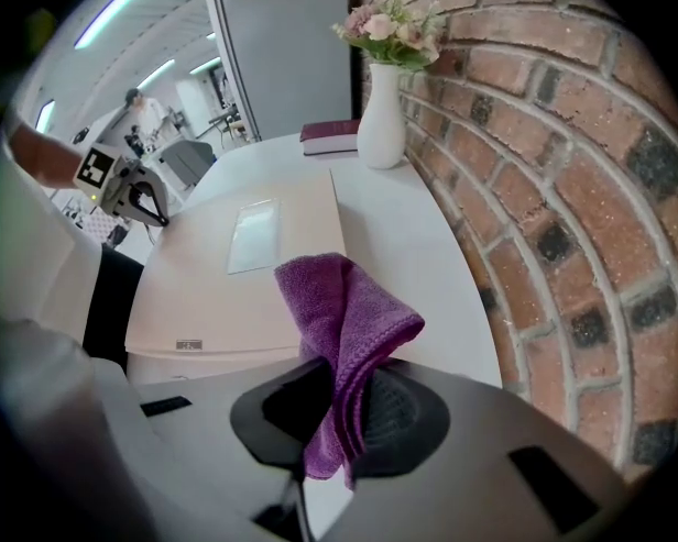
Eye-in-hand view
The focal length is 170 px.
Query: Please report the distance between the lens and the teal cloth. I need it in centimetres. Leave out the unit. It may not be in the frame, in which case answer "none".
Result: none
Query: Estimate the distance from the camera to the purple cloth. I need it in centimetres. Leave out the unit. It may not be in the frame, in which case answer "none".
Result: 10
